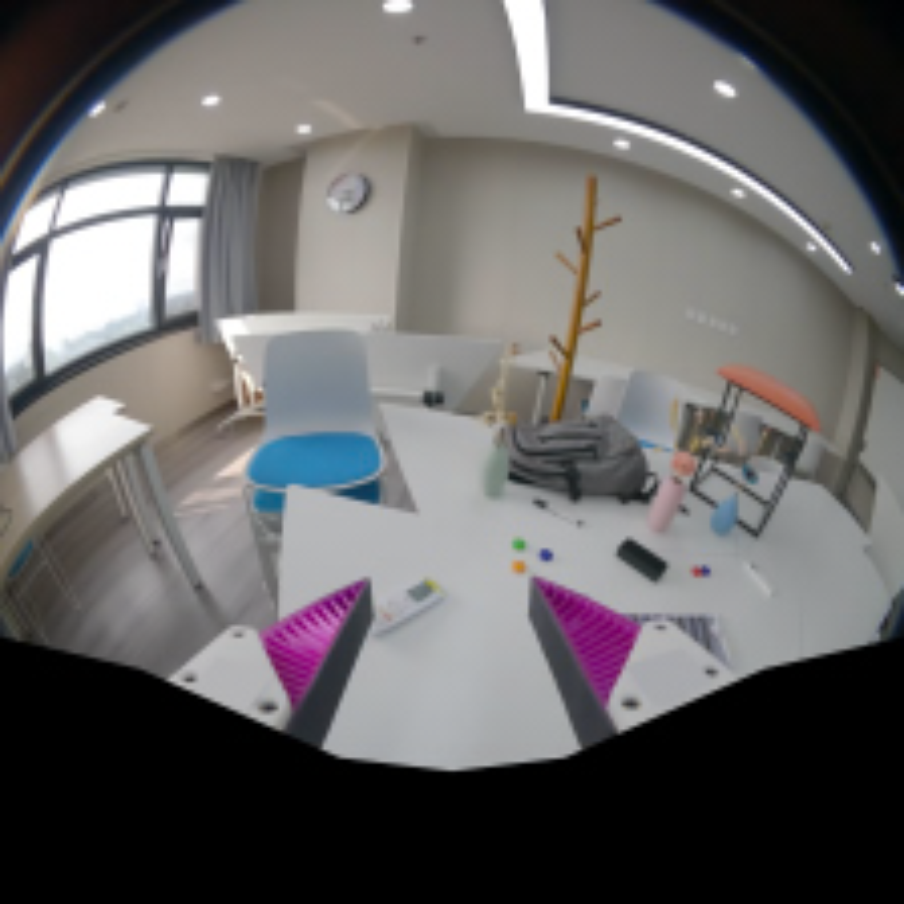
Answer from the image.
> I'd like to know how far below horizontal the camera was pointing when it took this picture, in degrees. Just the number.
28
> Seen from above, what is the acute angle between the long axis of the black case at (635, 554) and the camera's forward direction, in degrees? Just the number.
41
